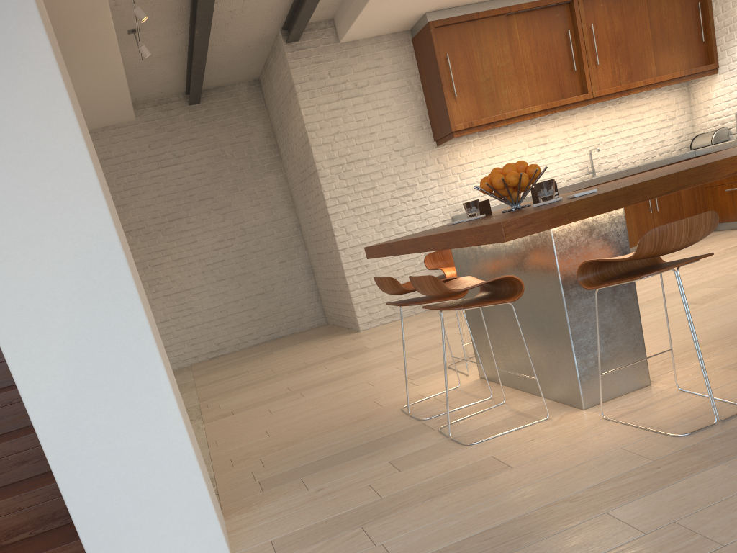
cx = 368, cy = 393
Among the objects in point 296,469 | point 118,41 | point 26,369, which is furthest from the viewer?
point 118,41

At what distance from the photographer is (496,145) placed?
687cm

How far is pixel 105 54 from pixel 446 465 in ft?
14.9

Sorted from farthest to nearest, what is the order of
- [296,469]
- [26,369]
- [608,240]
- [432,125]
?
1. [432,125]
2. [296,469]
3. [608,240]
4. [26,369]

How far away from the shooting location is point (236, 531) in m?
2.55

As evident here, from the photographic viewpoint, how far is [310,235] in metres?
7.53

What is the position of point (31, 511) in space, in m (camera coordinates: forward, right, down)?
(2.63, -1.42, 0.50)

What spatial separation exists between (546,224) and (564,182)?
18.0ft

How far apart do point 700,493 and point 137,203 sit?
7.04m

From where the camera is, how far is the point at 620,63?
21.9 ft

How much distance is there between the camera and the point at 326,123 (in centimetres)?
630

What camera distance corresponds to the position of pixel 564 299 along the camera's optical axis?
271cm

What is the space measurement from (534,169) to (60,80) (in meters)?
2.05

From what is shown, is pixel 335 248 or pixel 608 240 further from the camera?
pixel 335 248

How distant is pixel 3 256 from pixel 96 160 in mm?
482

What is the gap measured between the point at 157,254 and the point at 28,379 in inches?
232

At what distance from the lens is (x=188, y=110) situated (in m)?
7.32

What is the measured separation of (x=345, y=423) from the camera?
3.61m

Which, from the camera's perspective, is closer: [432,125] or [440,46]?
[440,46]

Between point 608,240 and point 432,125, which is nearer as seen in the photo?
point 608,240

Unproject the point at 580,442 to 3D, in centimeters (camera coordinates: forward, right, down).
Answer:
(251, 85, 20)

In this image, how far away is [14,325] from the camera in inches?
77.5

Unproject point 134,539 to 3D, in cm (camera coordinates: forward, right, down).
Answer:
(219, -82, 51)
